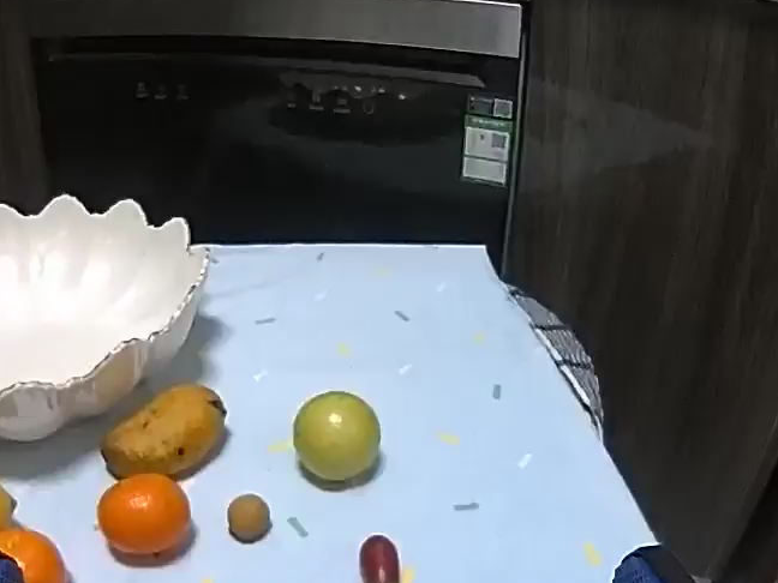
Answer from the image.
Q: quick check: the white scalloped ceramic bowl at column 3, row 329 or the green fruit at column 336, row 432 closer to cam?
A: the green fruit
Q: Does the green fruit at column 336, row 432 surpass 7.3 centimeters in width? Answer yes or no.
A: no
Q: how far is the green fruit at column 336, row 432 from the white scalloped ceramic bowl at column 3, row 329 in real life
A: 30.3 centimeters
